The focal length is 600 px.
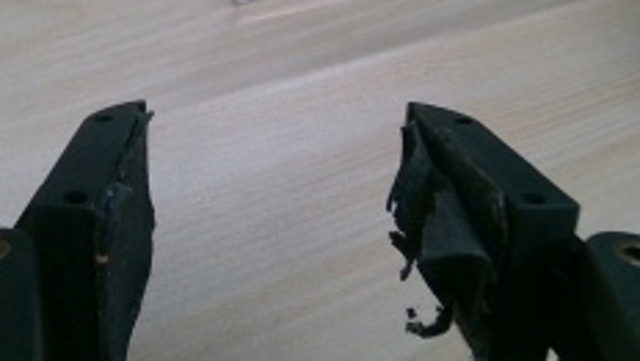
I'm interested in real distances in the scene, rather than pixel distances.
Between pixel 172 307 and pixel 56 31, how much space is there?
91mm

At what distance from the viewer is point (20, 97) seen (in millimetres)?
154

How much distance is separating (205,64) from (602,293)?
0.136 metres

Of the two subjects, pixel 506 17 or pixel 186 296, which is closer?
pixel 186 296

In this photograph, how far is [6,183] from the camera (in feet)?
0.465

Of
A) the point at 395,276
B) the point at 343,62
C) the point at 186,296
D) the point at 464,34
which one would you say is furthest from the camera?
the point at 464,34

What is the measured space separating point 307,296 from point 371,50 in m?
0.090

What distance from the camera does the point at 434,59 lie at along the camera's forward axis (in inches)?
8.34

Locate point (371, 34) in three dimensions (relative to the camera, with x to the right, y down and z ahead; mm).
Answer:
(17, -51, 208)

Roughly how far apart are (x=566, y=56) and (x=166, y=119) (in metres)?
0.153

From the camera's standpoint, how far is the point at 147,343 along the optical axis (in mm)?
136

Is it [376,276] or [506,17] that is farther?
[506,17]

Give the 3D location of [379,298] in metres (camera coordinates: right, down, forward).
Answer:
(0.014, 0.030, 0.161)

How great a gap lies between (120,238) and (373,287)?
9.5cm

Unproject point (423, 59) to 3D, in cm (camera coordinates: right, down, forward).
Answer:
(3.5, -4.2, 21.0)

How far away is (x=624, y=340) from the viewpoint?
6.5 cm

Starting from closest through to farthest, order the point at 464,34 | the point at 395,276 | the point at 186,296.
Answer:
the point at 186,296 < the point at 395,276 < the point at 464,34

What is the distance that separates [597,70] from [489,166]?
0.561 feet

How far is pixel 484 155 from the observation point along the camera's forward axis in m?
0.091

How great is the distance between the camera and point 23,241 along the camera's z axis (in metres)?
0.067

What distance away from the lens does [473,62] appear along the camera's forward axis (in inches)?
8.54

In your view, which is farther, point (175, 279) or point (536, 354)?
point (175, 279)

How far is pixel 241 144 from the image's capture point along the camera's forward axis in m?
0.170
